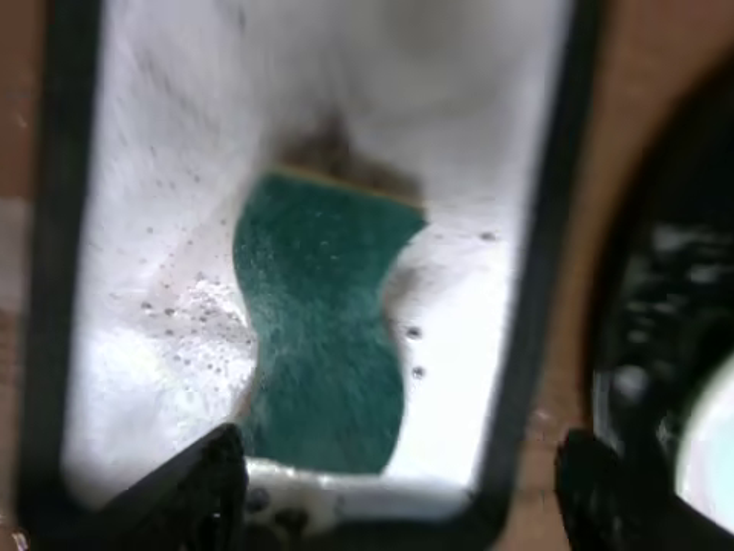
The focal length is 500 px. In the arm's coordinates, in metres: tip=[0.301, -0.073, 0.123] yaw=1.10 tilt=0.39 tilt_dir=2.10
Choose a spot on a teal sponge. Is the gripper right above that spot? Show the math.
Teal sponge: pixel (329, 312)
Spot straight below the gripper: (341, 328)
Offset right in the picture ≈ -0.005 m
Offset up in the picture ≈ 0.006 m
Picture right, in the arm's axes = (cos(yaw), sin(yaw)) = (cos(1.10), sin(1.10)) = (0.454, 0.891)
Picture up, in the arm's axes = (-sin(yaw), cos(yaw)) = (-0.891, 0.454)
Move = offset right × picture right + offset up × picture up = -0.005 × (0.454, 0.891) + 0.006 × (-0.891, 0.454) = (-0.008, -0.002) m
New position = tip + move = (0.301, -0.073) + (-0.008, -0.002) = (0.293, -0.075) m
Length of the move = √((-0.008)² + (-0.002)²) = 0.008 m
Lined up (within 0.02 m)? 0.008 < 0.02, so yes
